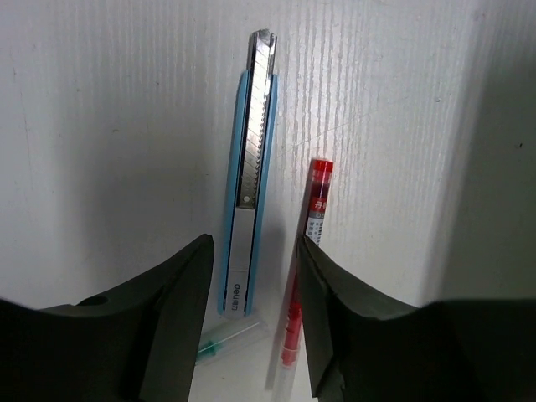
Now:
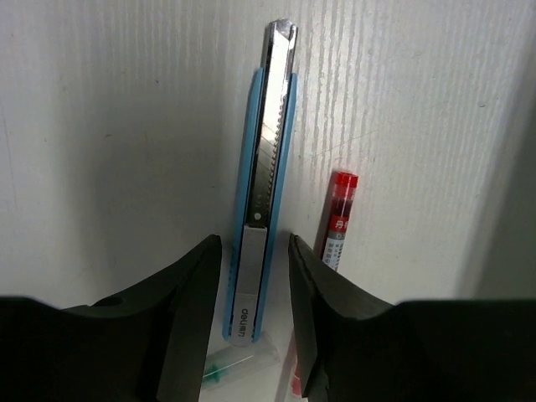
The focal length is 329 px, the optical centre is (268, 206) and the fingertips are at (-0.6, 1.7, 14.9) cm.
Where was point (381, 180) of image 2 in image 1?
[354, 166]
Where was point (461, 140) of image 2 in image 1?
[421, 130]
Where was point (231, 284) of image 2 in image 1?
[224, 260]
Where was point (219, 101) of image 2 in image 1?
[211, 99]
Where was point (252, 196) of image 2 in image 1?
[241, 181]
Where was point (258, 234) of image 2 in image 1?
[247, 215]
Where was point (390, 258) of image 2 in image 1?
[366, 236]
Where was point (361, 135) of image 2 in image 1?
[335, 127]
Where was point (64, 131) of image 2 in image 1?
[77, 128]
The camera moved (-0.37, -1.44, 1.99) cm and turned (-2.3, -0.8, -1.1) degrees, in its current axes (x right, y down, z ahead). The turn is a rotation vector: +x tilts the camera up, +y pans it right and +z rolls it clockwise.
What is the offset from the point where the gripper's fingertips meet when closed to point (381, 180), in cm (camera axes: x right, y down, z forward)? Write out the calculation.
Same point in image 1: (354, 166)
Lens distortion: small
Corrected for the turn = (354, 166) rotated by (2.3, 0.8, 1.1) degrees = (360, 154)
Parallax in y = 154 − 180 = -26 px
Pixels from centre = 154 − 206 = -52 px
Depth = (focal length × move down − pixels from centre × move ahead) / parallax = (329 × (-1.44) − (-52) × 1.99) / (-26) = (-473.76 − (-103.48)) / (-26) = -370.28 / (-26) = 14.2 cm
Right of the camera = (x − centre x) × depth / focal length = (381 − 268) × 14.2 / 329 = 4.9 cm
Down from the camera = (y − centre y) × depth / focal length = (180 − 206) × 14.2 / 329 = -1.1 cm
Offset = (right, down, depth) − fingertips = (4.9, -1.1, 14.2) − (-0.6, 1.7, 14.9) = (5.5, -2.8, -0.7) cm
Would the fingertips close on that exact spot? no
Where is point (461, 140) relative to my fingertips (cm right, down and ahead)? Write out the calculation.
Same point in image 1: (421, 130)
Lens distortion: small
Corrected for the turn = (421, 130) rotated by (2.3, 0.8, 1.1) degrees = (430, 118)
Parallax in x = 430 − 461 = -31 px
Pixels from centre = 430 − 268 = 162 px
Depth = (focal length × move right − pixels from centre × move ahead) / parallax = (329 × (-0.37) − 162 × 1.99) / (-31) = (-121.73 − 322.38) / (-31) = -444.11 / (-31) = 14.3 cm
Right of the camera = (x − centre x) × depth / focal length = (461 − 268) × 14.3 / 329 = 8.4 cm
Down from the camera = (y − centre y) × depth / focal length = (140 − 206) × 14.3 / 329 = -2.9 cm
Offset = (right, down, depth) − fingertips = (8.4, -2.9, 14.3) − (-0.6, 1.7, 14.9) = (9.0, -4.6, -0.6) cm
Would the fingertips close on that exact spot? no
